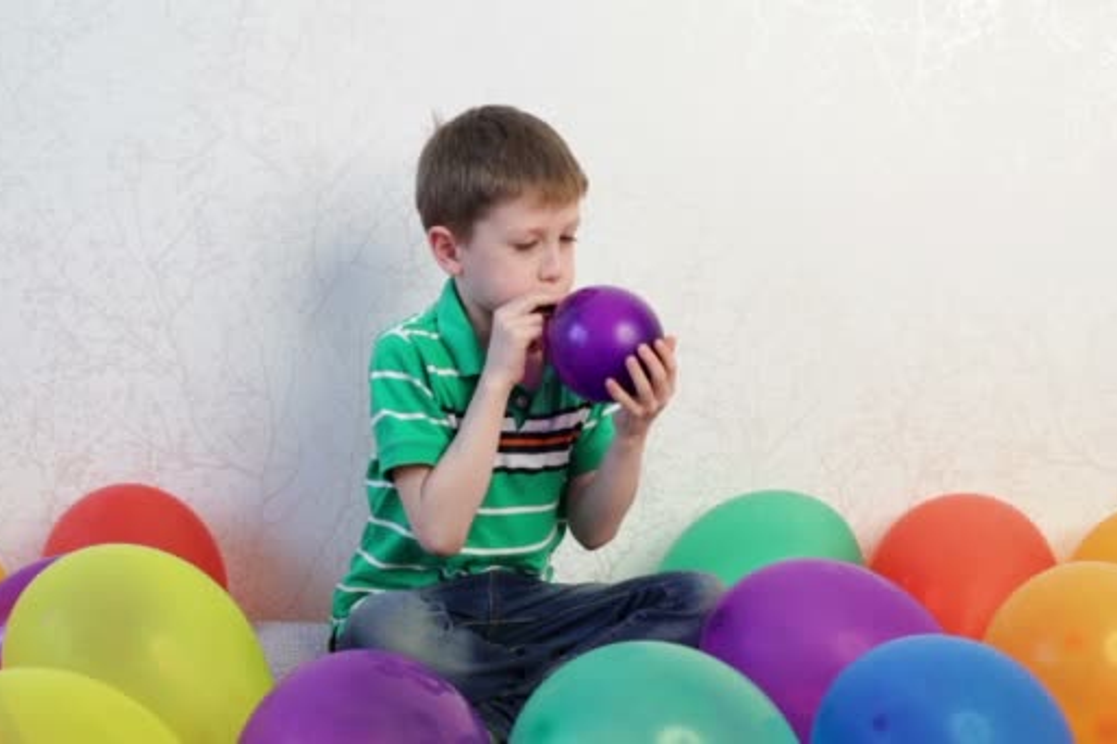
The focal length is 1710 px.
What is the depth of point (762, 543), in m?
2.00
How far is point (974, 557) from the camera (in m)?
1.97
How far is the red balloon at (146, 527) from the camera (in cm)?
199.4
